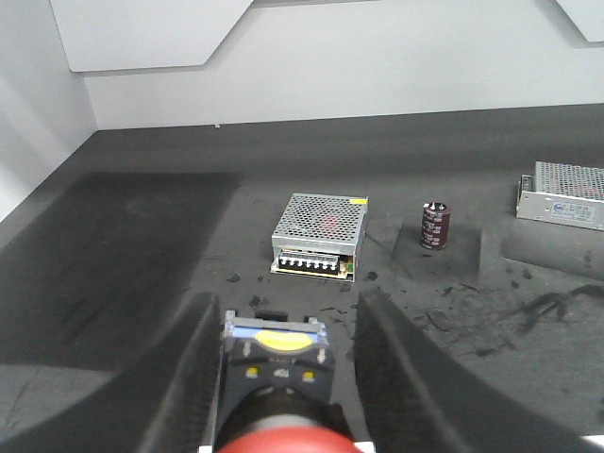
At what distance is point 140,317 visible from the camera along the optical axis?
1.591ft

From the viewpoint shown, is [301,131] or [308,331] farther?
[301,131]

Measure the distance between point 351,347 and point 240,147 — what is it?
52.3 centimetres

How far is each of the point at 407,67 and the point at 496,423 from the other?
3.064 ft

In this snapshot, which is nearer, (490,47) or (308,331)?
(308,331)

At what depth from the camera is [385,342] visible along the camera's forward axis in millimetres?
92

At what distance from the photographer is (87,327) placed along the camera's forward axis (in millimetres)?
478

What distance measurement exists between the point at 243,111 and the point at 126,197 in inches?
13.90

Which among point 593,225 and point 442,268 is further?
point 593,225

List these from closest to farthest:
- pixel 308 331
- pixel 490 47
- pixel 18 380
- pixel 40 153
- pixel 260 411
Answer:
pixel 260 411
pixel 308 331
pixel 18 380
pixel 40 153
pixel 490 47

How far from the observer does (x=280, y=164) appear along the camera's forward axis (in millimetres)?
790

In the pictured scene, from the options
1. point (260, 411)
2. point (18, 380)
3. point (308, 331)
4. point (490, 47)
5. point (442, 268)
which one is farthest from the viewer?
point (490, 47)

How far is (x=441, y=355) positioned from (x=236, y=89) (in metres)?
0.92

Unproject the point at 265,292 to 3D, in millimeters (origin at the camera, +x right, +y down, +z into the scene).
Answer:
(-26, 93, 505)

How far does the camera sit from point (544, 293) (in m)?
0.48

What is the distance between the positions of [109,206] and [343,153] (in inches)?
15.48

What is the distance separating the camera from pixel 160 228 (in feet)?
2.08

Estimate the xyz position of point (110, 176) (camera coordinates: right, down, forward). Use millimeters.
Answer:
(-301, -50, 790)

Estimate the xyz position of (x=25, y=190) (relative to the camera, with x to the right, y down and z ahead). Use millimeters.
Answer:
(-419, -26, 749)

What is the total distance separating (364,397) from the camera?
0.355 feet

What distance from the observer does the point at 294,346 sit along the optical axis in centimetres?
11.3

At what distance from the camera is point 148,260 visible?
1.875 feet
